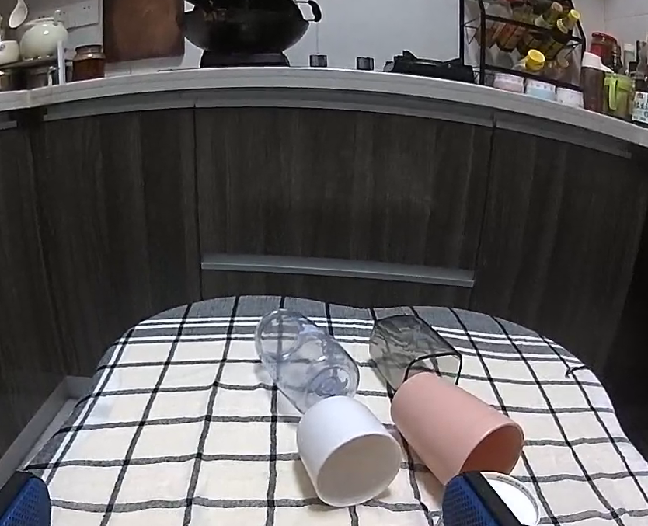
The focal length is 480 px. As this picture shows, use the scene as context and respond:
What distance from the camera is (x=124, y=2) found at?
4.152 ft

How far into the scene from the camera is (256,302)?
65.9 centimetres

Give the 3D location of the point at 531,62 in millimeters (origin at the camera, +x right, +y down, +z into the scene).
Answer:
(584, -563, 1146)

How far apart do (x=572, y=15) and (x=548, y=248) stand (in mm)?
709

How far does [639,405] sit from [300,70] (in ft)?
3.25

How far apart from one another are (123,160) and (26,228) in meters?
0.27

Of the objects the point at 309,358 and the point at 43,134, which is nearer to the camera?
the point at 309,358

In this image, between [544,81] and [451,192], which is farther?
[544,81]

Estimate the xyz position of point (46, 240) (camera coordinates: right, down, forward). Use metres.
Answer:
(-0.630, -0.071, 0.963)

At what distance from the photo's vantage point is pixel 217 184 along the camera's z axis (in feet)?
3.07

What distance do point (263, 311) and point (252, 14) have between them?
0.73 metres

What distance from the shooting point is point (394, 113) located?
35.08 inches

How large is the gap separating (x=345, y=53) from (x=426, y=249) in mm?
736

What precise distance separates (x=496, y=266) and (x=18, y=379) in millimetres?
1071

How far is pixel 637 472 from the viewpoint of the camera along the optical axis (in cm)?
35.9

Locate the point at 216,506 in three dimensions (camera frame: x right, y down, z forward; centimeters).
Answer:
(-7.4, 17.5, 30.4)

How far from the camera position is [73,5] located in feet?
4.09

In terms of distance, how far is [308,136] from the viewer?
2.976 ft

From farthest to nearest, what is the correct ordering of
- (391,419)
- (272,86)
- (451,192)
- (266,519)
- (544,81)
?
(544,81), (451,192), (272,86), (391,419), (266,519)

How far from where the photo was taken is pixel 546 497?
0.33m

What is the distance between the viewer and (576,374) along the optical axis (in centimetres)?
53.0

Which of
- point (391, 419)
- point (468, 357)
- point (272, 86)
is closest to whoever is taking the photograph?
point (391, 419)
